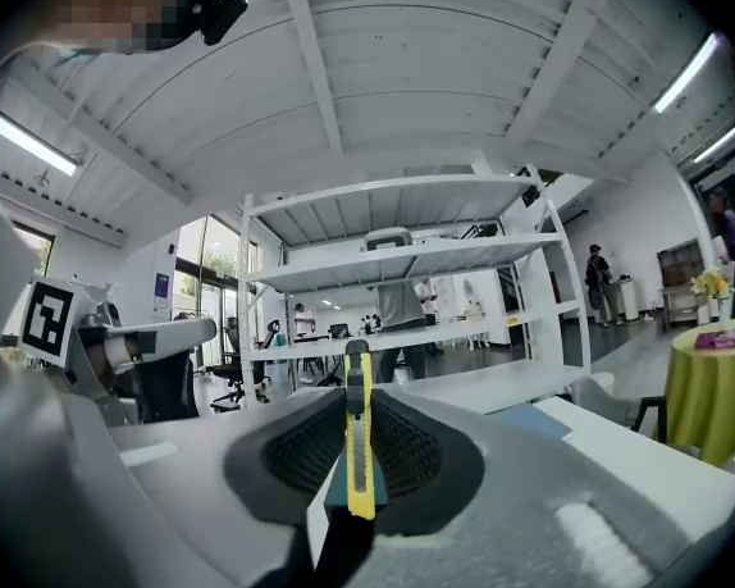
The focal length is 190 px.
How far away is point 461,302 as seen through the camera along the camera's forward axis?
413.3 centimetres

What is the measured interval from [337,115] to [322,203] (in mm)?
994

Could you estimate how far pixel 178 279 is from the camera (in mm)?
3203

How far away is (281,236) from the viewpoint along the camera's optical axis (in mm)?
1341

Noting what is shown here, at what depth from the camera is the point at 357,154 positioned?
61.35 inches

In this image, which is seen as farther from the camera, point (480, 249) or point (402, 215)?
point (402, 215)

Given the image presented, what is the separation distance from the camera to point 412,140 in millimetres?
1564

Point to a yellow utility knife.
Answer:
(359, 425)

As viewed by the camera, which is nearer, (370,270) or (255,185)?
(370,270)

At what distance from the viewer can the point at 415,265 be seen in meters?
1.137

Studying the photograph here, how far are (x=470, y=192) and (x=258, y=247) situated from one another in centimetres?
714.4

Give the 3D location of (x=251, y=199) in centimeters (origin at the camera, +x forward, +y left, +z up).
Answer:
(98.9, 69.7, 57.8)

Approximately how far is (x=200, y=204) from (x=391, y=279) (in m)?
2.312

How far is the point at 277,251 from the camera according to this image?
6.315 metres

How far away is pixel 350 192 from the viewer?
95.7 cm

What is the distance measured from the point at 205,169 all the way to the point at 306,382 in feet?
10.465

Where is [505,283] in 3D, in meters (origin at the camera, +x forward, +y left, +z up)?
(3.049, -2.451, 0.183)

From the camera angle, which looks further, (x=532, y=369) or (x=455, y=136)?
(x=455, y=136)
